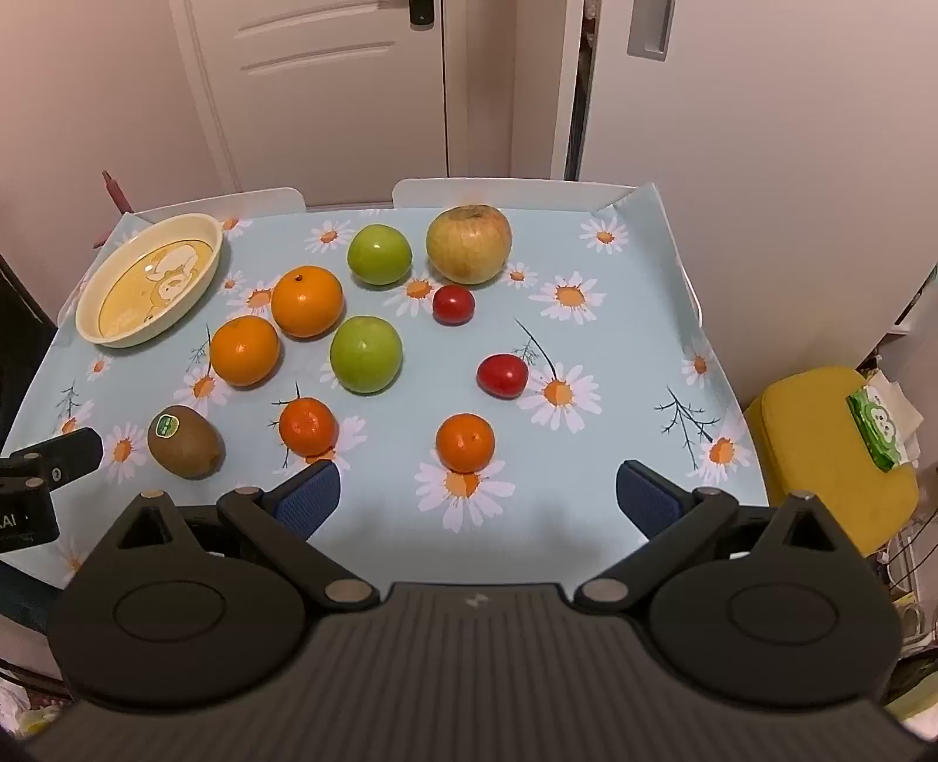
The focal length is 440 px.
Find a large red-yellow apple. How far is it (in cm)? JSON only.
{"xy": [470, 239], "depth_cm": 34.2}
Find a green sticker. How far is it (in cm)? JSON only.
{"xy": [167, 424], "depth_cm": 25.4}
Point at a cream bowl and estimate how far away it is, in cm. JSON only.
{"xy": [167, 284], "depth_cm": 39.3}
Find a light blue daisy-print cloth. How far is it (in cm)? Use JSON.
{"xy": [626, 377], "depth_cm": 32.7}
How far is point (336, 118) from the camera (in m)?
1.163
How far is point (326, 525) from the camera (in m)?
0.256
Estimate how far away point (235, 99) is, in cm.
106.3
